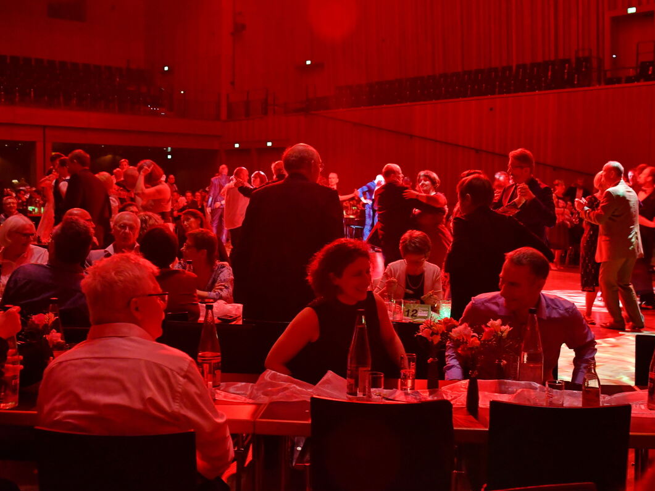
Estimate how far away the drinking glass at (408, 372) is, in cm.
292.0
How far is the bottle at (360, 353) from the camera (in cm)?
283.0
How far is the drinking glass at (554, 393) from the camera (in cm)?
264.7
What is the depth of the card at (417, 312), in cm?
441.7
